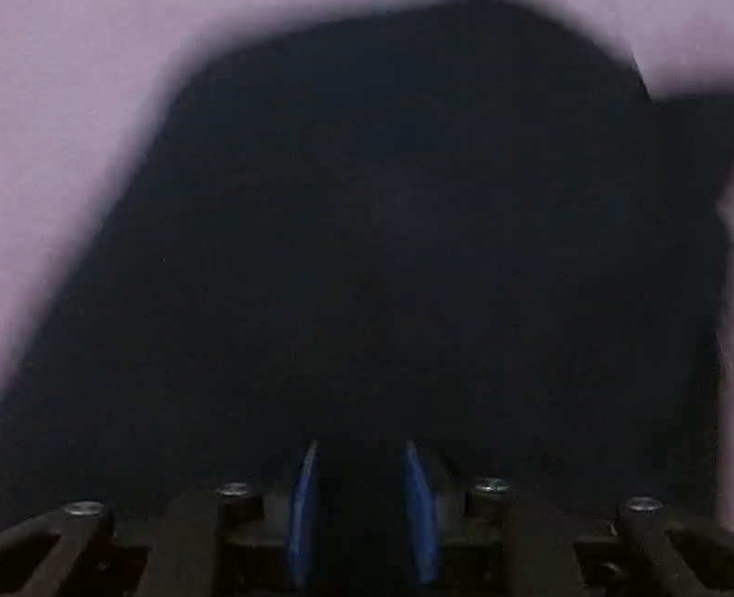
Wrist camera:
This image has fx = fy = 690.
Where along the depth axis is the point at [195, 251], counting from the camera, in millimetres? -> 173 millimetres.
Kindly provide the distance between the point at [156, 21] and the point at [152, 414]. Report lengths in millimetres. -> 384 millimetres.
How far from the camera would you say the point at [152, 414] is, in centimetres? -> 15.3 centimetres.
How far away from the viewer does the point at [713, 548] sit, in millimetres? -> 73 millimetres.
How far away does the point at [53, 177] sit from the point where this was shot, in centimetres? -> 36.5 centimetres.
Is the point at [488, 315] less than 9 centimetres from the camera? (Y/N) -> N.
